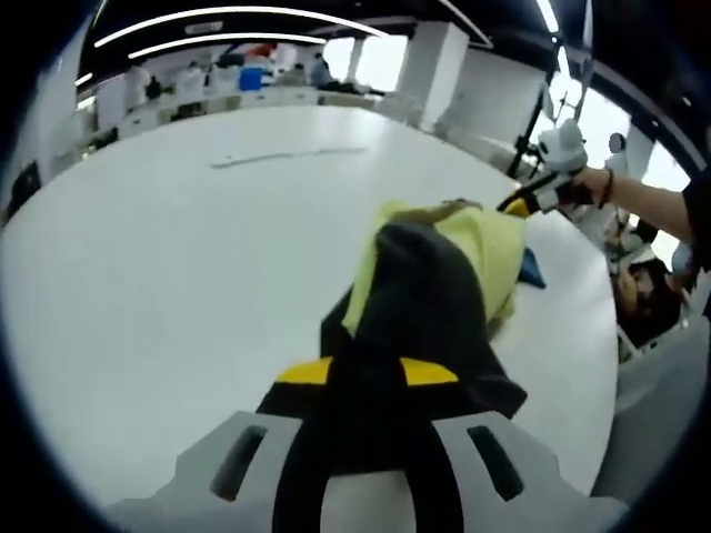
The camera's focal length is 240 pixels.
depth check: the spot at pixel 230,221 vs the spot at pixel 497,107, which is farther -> The spot at pixel 497,107.
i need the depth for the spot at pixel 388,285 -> 0.13 meters.
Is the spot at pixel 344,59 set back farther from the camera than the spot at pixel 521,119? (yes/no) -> Yes.
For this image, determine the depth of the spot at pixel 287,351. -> 0.13 meters.
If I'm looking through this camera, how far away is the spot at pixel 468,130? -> 3.82 meters.
